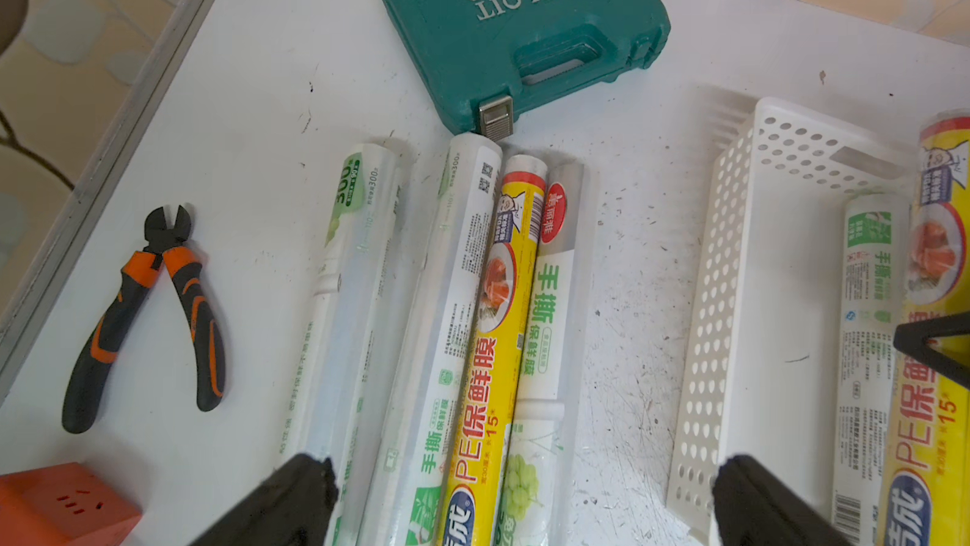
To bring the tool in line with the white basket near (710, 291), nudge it right.
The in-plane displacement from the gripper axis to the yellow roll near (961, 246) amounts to 10.6in right and 1.1in down.
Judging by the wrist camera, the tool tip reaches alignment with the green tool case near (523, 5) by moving up.
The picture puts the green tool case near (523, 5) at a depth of 15.1in.
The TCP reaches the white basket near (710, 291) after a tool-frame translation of 6.2in right, 4.0in down and 9.0in forward.
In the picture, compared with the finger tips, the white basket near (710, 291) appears higher.
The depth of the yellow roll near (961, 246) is 9.9in.
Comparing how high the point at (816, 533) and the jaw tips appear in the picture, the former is lower.
